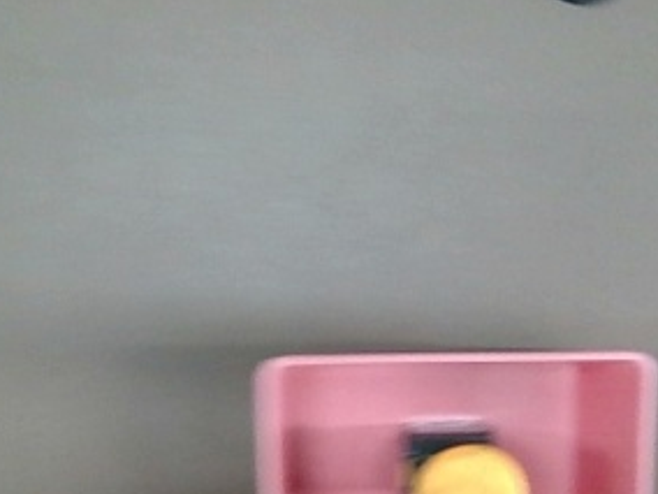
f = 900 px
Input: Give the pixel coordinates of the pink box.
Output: column 619, row 490
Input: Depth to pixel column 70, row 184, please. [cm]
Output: around 40.4 cm
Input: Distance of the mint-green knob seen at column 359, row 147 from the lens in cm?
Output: I can't answer that: there isn't a mint-green knob in the photo.
